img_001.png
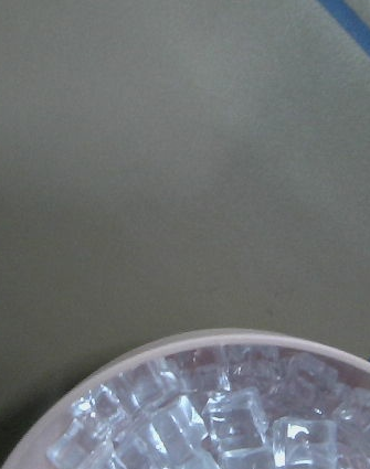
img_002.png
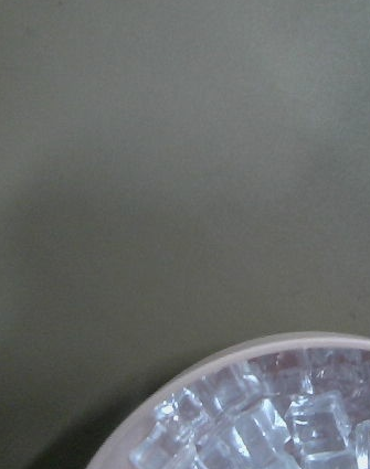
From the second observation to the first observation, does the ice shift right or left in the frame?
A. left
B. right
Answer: A
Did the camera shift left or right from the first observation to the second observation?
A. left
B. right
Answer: A
